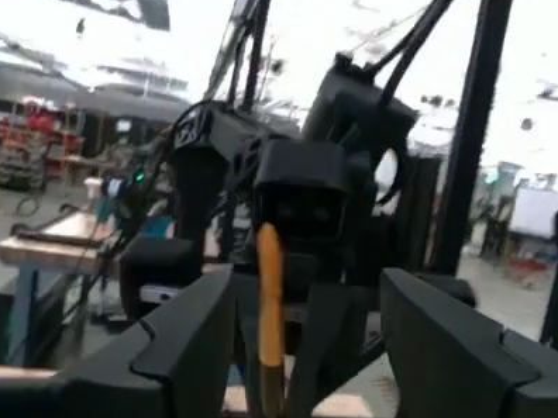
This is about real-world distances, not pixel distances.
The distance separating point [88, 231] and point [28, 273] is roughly 1.2 ft.
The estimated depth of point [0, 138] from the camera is 16.6 ft.
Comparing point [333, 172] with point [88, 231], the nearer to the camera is point [333, 172].
